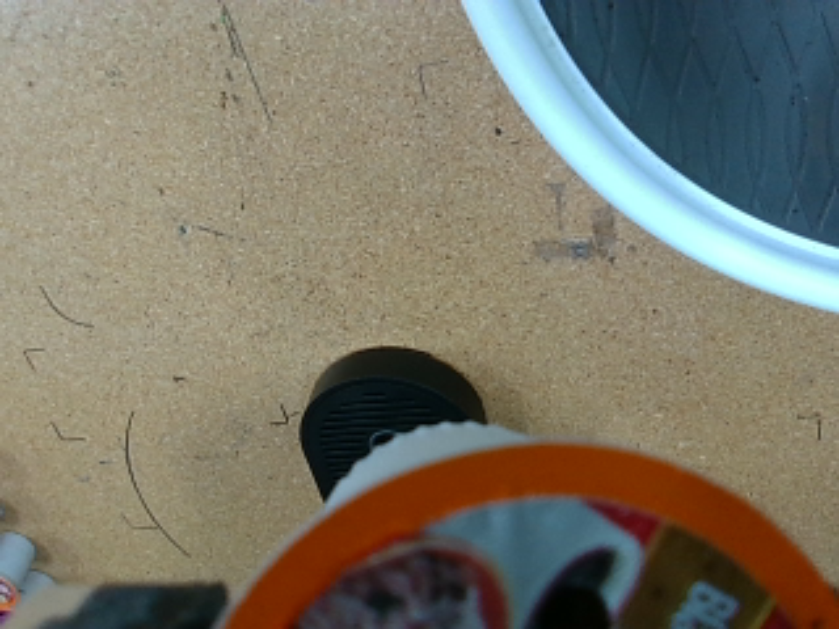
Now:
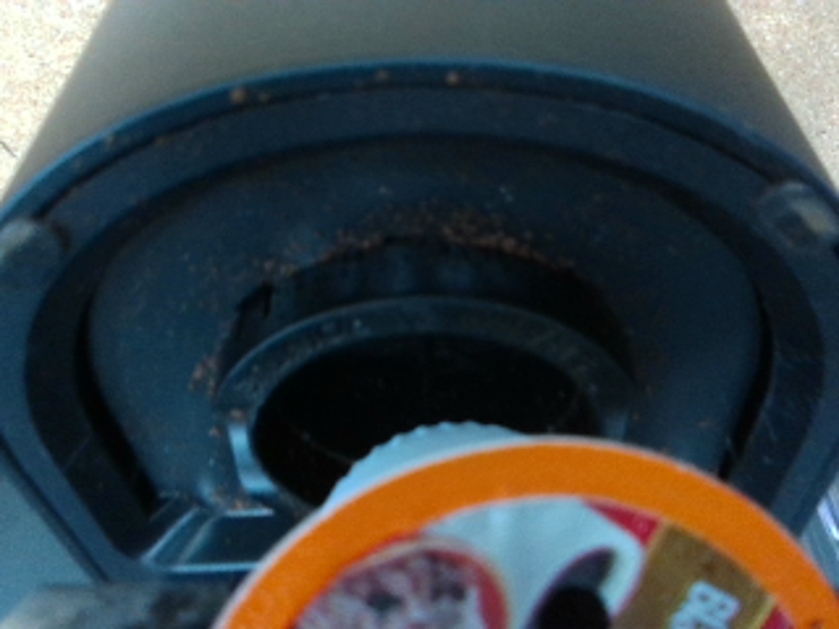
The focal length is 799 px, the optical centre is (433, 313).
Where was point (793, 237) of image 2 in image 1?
out of view
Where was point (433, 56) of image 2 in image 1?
out of view
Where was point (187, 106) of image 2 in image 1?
out of view
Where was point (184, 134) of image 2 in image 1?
out of view
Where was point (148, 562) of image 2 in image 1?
out of view
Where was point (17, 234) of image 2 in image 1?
out of view
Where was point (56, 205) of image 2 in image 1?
out of view
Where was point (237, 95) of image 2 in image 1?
out of view
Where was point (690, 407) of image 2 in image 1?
out of view
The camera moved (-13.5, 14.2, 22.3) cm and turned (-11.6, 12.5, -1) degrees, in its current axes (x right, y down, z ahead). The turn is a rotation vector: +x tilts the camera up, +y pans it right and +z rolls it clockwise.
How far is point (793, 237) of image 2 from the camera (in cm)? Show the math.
Same point in image 1: out of view, so can't triangulate
Depth: about 8.2 cm
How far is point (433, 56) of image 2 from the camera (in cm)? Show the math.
Same point in image 1: out of view, so can't triangulate
Depth: about 6.8 cm
